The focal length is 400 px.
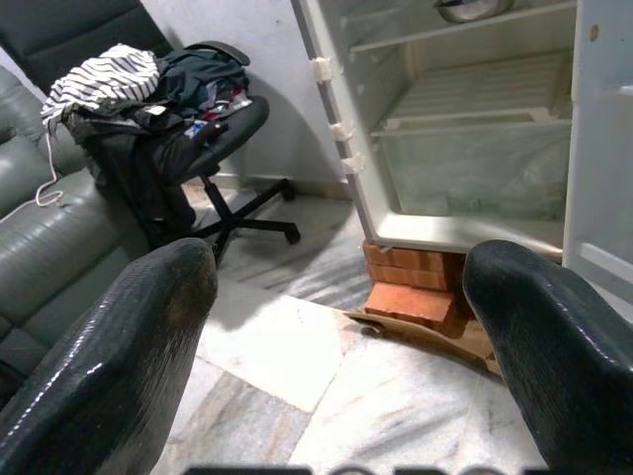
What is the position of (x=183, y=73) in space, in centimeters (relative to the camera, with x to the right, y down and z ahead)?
(-40.9, -50.4, 122.1)

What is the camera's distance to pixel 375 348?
1.01 metres

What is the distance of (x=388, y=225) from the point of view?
968 millimetres

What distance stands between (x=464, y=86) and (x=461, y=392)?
2.157ft

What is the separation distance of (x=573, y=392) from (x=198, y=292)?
7.2 centimetres

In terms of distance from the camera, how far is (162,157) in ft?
3.58

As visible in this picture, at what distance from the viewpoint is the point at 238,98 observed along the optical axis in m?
1.28

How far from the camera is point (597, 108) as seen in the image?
44.0 centimetres

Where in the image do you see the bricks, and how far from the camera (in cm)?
[410,297], 100.9 cm

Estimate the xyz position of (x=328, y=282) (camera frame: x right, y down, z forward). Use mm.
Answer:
(35, 136, 1237)

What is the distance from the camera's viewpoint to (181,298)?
0.252ft

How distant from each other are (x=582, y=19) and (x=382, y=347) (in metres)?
0.79

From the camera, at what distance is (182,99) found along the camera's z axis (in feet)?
3.95

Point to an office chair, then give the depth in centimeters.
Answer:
(242, 125), 123.0 centimeters

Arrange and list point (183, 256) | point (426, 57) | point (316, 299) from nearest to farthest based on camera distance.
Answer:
1. point (183, 256)
2. point (426, 57)
3. point (316, 299)

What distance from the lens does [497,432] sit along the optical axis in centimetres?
78.2

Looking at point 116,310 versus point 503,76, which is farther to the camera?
point 503,76

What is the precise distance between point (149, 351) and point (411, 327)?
929mm
